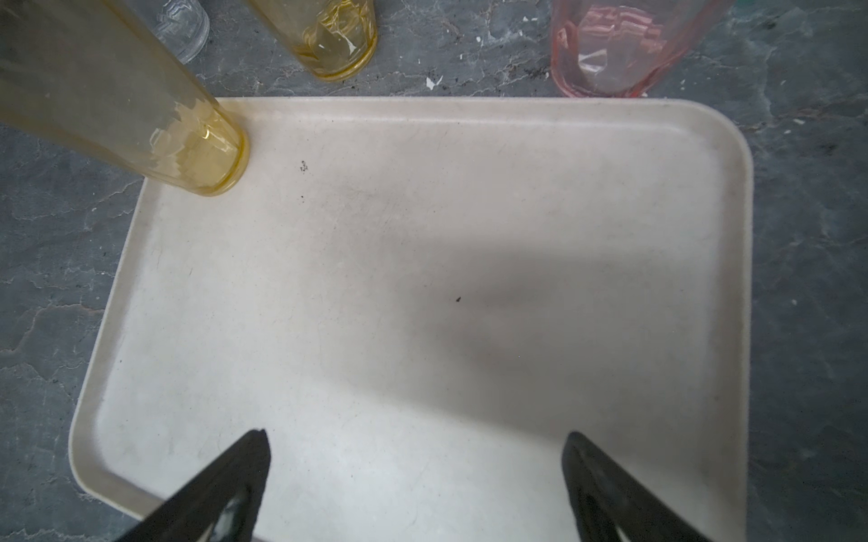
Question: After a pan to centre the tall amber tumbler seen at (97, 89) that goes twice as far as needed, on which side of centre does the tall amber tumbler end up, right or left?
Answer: Right

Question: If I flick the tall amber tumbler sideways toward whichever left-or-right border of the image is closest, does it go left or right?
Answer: Left

